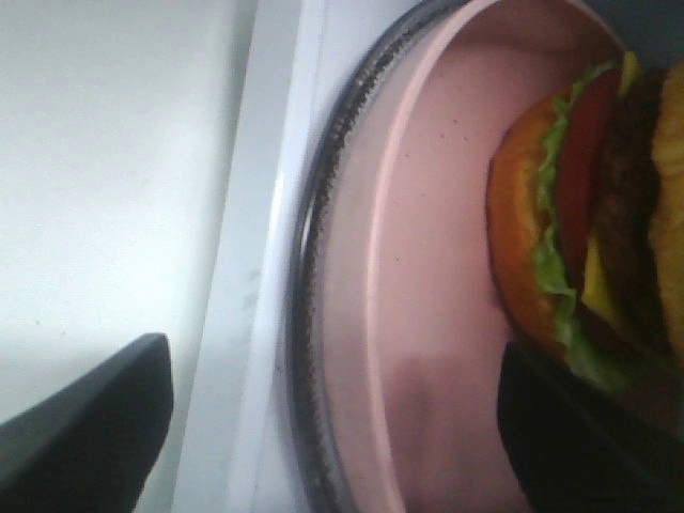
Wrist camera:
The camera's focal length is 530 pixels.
Tell me how far the end effector's fingertips are from the burger.
~9.3 centimetres
